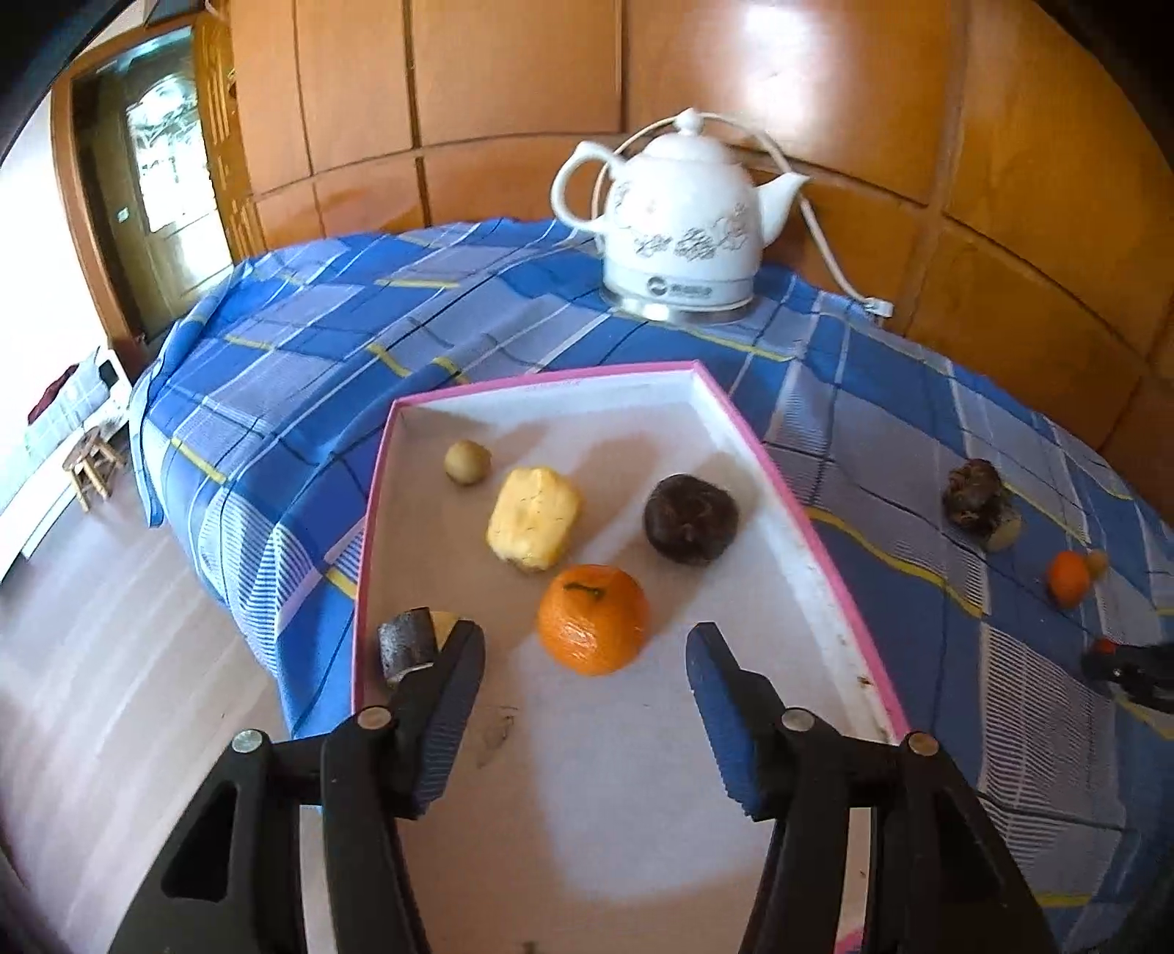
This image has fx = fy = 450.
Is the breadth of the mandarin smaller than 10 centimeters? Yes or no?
Yes.
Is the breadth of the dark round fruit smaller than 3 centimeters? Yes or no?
No.
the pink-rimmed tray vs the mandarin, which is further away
I think the pink-rimmed tray.
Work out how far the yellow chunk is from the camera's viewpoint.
I'd say 19 centimeters.
